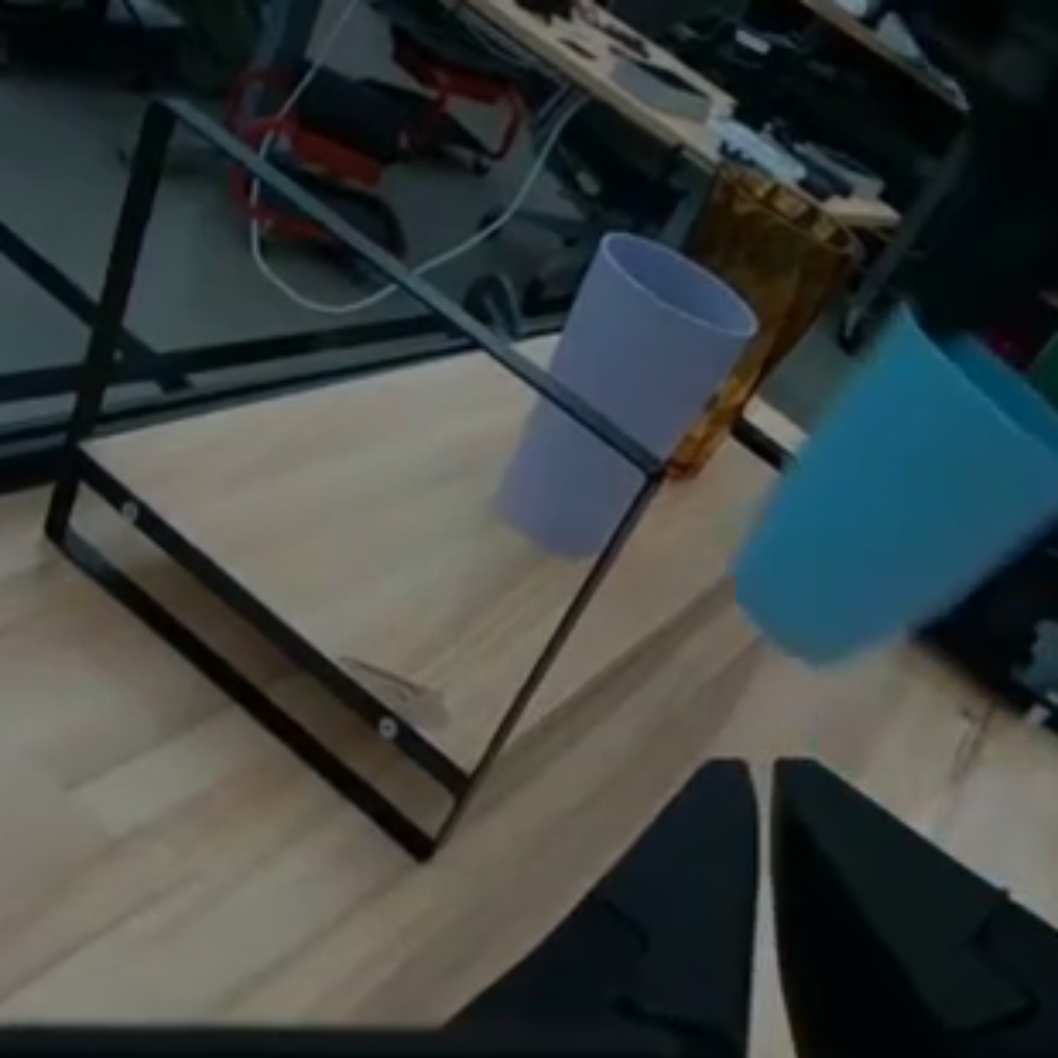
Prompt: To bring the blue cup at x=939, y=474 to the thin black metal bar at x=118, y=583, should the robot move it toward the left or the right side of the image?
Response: Left.

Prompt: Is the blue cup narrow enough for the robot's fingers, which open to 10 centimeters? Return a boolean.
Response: True

